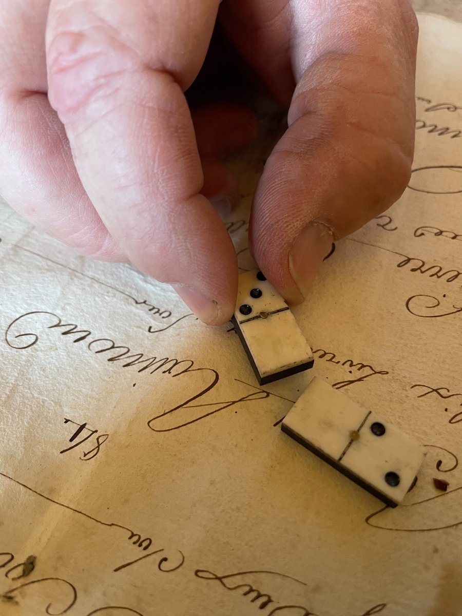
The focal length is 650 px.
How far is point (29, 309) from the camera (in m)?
0.125
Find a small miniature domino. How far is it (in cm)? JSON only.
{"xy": [354, 441], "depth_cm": 10.4}
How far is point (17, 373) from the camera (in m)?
0.118
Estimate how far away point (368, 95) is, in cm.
11.2
